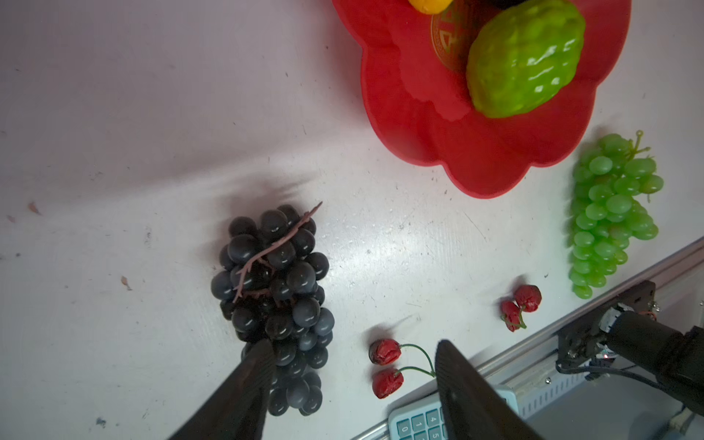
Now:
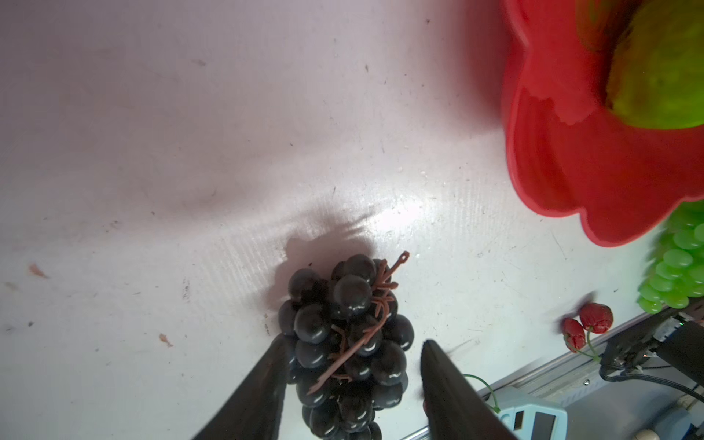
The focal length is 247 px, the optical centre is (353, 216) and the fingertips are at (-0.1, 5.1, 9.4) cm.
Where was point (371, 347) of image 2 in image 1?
[284, 260]
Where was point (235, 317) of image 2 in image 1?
[187, 266]
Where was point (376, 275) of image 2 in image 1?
[299, 219]
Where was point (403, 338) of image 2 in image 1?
[318, 266]
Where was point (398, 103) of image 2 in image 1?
[312, 99]
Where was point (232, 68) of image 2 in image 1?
[193, 70]
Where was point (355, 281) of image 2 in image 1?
[274, 210]
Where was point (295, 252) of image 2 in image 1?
[238, 210]
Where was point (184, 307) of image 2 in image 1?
[145, 252]
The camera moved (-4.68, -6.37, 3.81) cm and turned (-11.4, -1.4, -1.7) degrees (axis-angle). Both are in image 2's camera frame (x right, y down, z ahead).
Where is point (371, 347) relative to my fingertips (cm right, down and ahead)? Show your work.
In image 1: (284, 260)
Lens distortion: small
Corrected for the turn = (284, 260) rotated by (11.4, 1.4, 1.7) degrees = (291, 208)
Parallax in y = 208 - 347 = -139 px
Pixels from centre = 208 - 216 = -8 px
Depth = (focal length * move down - pixels from centre * move ahead) / parallax = (247 * (-6.37) - (-8) * 3.81) / (-139) = (-1573.39 - (-30.48)) / (-139) = -1542.91 / (-139) = 11.1 cm
Right of the camera ≈ 0.8 cm
Down from the camera ≈ 5.5 cm
From the fingertips = (right, down, depth) - fingertips = (0.8, 5.5, 11.1) - (-0.1, 5.1, 9.4) = (0.9, 0.4, 1.7) cm
Would closing now pinch that exact spot? maybe
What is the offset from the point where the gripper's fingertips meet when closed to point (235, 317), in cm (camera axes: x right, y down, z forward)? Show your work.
In image 1: (187, 266)
Lens distortion: small
Corrected for the turn = (187, 266) rotated by (11.4, 1.4, 1.7) degrees = (198, 211)
Parallax in y = 211 - 317 = -106 px
Pixels from centre = 211 - 216 = -5 px
Depth = (focal length * move down - pixels from centre * move ahead) / parallax = (247 * (-6.37) - (-5) * 3.81) / (-106) = (-1573.39 - (-19.05)) / (-106) = -1554.34 / (-106) = 14.7 cm
Right of the camera ≈ -7.0 cm
Down from the camera ≈ 5.6 cm
From the fingertips = (right, down, depth) - fingertips = (-7.0, 5.6, 14.7) - (-0.1, 5.1, 9.4) = (-6.9, 0.5, 5.3) cm
Would closing now pinch that exact spot? no
